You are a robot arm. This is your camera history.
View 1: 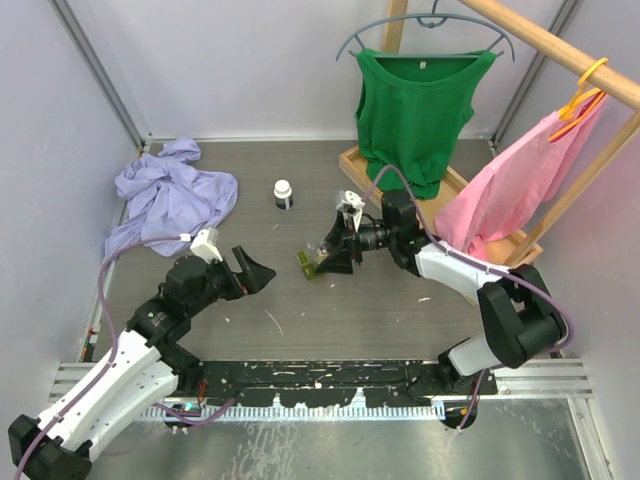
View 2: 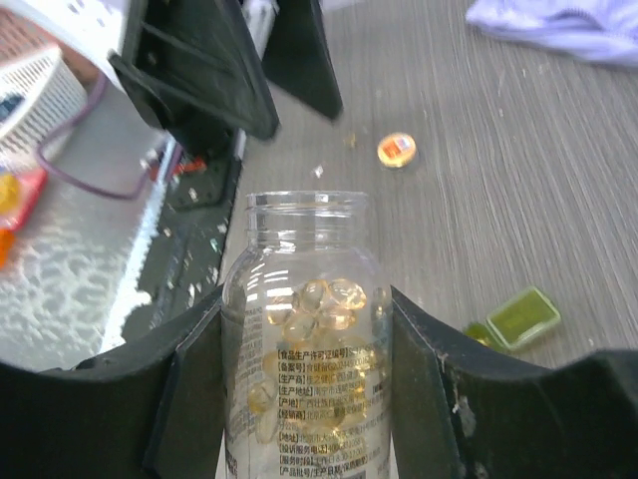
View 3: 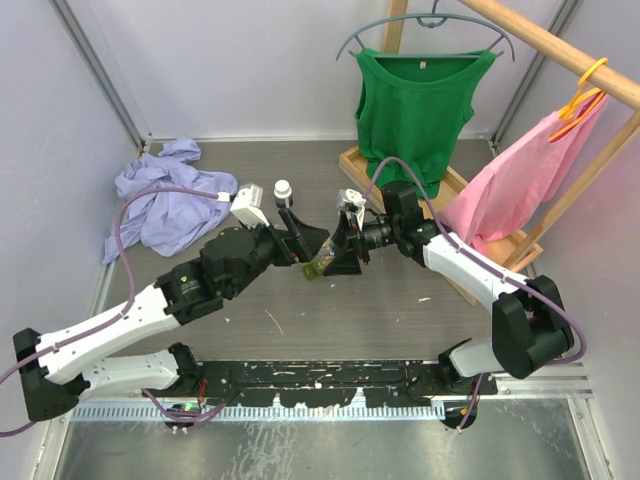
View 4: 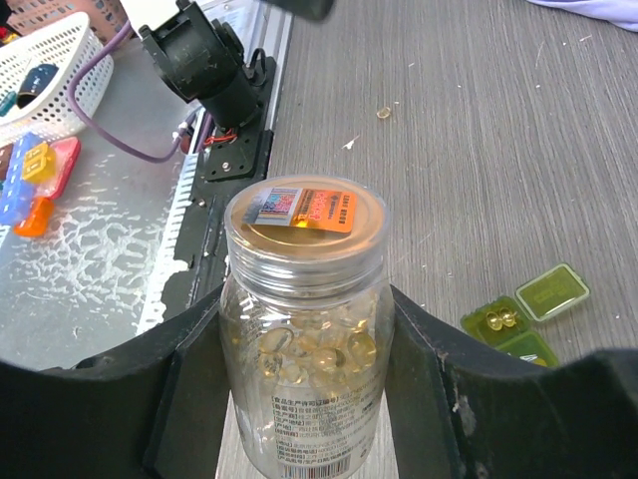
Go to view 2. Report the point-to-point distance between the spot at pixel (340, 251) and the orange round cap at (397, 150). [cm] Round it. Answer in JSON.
{"estimate_cm": 30}
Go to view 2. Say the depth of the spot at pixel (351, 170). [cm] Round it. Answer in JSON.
{"estimate_cm": 41}
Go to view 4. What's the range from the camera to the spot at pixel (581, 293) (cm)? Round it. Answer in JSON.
{"estimate_cm": 26}
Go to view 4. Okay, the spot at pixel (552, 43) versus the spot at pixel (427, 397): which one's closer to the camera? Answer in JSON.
{"estimate": "spot at pixel (427, 397)"}
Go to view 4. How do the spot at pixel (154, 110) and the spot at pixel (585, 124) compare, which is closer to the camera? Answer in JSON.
{"estimate": "spot at pixel (585, 124)"}
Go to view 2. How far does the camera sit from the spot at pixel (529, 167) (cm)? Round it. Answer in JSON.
{"estimate_cm": 34}
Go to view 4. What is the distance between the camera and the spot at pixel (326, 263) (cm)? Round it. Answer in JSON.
{"estimate_cm": 8}
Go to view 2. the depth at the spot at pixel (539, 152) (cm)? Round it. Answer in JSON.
{"estimate_cm": 34}
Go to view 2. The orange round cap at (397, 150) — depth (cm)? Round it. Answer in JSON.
{"estimate_cm": 38}
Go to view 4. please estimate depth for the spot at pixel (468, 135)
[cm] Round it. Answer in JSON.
{"estimate_cm": 38}
